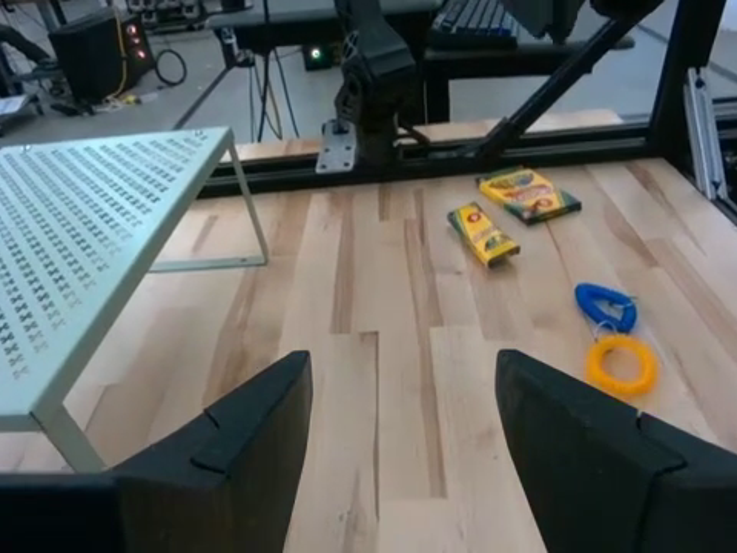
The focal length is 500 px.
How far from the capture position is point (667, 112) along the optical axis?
597 millimetres

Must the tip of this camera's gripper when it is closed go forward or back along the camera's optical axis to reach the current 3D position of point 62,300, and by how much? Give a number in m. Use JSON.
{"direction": "forward", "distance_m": 0.153}

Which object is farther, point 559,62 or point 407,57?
point 559,62

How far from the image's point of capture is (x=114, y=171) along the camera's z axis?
0.394 metres

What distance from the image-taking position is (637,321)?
0.413 meters

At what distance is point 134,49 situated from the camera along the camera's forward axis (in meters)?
3.967

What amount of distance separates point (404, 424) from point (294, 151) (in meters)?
0.513

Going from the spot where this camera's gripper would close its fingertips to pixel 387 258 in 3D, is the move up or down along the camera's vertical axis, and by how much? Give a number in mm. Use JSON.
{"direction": "up", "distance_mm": 38}

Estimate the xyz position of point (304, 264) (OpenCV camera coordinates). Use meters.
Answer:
(-0.068, -0.012, 0.531)

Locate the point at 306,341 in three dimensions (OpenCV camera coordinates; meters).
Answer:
(-0.055, 0.057, 0.437)

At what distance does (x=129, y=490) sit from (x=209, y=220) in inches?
24.81

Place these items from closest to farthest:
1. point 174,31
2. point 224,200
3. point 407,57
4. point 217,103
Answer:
1. point 407,57
2. point 224,200
3. point 217,103
4. point 174,31

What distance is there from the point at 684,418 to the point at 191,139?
0.440 m

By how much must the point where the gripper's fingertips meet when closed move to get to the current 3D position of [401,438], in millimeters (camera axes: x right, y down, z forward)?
(15, 93, 238)

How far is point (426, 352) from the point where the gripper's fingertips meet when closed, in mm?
307

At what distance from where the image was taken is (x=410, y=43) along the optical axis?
91.6 cm

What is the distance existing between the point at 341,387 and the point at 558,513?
1.044 feet

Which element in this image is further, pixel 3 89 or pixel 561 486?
pixel 3 89

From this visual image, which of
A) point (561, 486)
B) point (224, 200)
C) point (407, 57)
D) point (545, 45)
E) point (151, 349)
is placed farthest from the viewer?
point (545, 45)

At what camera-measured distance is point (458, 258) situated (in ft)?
1.668

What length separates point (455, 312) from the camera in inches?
17.54

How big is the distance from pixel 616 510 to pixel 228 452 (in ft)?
0.169

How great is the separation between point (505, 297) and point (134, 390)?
0.333m

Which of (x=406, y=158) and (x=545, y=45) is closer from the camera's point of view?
(x=406, y=158)

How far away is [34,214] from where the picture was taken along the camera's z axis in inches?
13.77

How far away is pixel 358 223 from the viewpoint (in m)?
0.586

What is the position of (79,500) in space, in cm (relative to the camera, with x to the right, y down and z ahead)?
(-2.0, 1.6, 3.4)
